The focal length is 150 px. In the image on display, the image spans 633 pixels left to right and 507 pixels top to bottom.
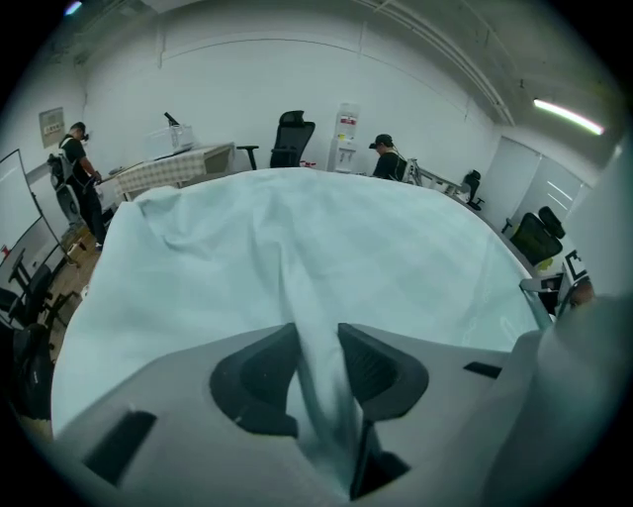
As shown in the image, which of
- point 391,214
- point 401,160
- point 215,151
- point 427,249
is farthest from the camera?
point 401,160

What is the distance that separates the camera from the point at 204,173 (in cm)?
94.9

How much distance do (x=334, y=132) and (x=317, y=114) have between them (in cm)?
32.2

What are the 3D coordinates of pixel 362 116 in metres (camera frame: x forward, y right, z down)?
(1.584, 0.633, -1.828)

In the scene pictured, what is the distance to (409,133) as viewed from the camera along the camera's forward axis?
1.785 meters

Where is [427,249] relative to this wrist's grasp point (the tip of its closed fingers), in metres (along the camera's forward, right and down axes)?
(0.112, 0.184, -0.055)

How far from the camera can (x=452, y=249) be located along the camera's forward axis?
0.228 meters

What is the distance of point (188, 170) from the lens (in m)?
0.875

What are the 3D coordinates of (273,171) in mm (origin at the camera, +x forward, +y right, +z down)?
(354, -110, -204)

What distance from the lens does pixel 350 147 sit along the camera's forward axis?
1.679 metres

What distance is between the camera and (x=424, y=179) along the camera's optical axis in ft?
7.428

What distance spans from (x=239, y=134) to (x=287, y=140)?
2.473ft

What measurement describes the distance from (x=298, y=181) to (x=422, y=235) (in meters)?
0.290

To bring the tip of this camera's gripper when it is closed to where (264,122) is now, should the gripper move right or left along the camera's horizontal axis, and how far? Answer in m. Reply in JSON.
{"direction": "left", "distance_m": 0.647}

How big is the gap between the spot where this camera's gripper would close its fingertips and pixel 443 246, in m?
0.268

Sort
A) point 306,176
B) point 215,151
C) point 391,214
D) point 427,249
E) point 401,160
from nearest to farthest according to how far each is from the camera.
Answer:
point 427,249, point 391,214, point 306,176, point 215,151, point 401,160

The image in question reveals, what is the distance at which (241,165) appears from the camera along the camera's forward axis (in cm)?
176.6

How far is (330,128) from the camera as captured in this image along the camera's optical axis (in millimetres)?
1658

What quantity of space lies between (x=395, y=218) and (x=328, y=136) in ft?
6.805

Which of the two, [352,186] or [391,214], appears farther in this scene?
[352,186]

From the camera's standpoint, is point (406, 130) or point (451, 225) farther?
point (406, 130)

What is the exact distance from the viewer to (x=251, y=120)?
1.410m

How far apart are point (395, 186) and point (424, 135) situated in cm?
274.8

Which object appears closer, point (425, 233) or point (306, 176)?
point (425, 233)

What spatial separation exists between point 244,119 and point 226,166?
669 mm

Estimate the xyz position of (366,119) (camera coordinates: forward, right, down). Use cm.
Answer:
(161.8, 69.8, -181.5)
